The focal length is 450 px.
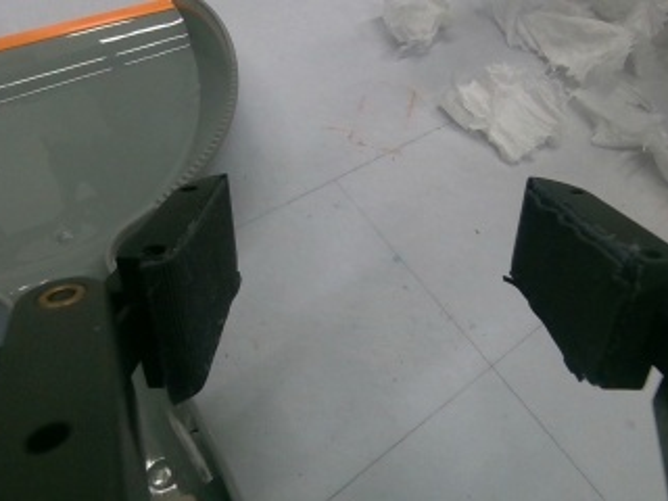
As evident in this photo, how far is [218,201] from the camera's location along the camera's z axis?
3.95 inches

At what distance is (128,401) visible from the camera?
0.201ft

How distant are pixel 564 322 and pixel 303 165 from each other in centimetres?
12.6

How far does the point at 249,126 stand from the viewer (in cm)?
19.7

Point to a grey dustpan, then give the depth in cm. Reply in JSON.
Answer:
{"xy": [19, 157], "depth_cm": 17.8}

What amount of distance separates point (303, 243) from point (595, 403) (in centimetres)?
11.4

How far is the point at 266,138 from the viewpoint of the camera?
7.63 inches

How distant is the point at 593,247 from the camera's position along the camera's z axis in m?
0.08

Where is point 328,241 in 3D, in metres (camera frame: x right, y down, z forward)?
(-0.002, -0.004, 0.171)

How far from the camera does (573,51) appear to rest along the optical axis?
0.24 m

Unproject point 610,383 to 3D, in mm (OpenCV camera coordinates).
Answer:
(50, 24, 79)

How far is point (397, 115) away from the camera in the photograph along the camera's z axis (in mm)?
207

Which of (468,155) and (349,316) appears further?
(468,155)

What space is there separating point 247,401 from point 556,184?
0.11 metres

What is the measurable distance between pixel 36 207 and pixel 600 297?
0.18m

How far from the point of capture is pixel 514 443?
0.14 m

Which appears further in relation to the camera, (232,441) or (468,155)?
(468,155)

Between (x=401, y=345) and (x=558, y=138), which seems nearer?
(x=401, y=345)
